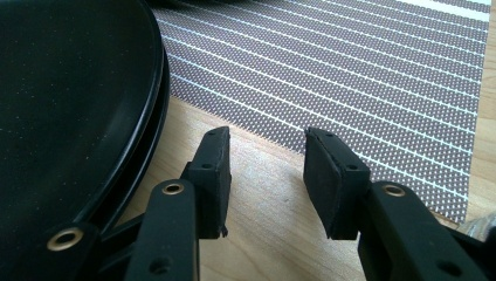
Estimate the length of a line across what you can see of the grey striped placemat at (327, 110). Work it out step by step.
Physical size ≈ 14.1 cm
Opposite edges: (206, 110), (476, 110)
Size in pixels = 476 - 206 = 270 px
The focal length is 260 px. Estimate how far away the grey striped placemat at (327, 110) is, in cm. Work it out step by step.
Distance from the camera = focal length · physical size / size in pixels = 260 · 14.1 / 270 = 13.6 cm
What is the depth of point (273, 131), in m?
0.128
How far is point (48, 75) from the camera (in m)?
0.128
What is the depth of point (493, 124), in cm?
12.6
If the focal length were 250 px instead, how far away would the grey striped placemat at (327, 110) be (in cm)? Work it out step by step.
Distance from the camera = focal length · physical size / size in pixels = 250 · 14.1 / 270 = 13.1 cm
